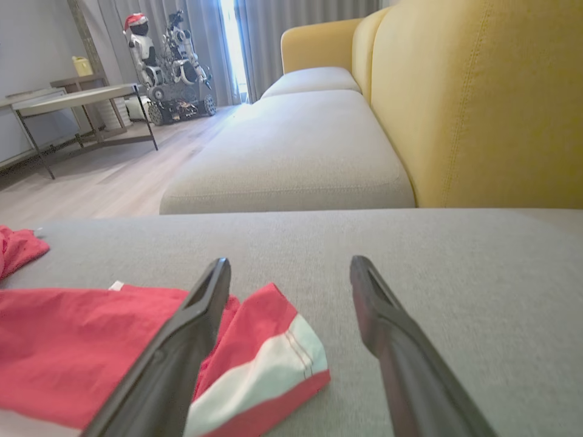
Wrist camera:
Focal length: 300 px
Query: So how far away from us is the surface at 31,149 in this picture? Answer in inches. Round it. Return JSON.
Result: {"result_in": 87}
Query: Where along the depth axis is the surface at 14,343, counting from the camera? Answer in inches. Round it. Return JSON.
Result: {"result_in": 8}
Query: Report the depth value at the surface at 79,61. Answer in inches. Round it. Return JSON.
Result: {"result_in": 107}
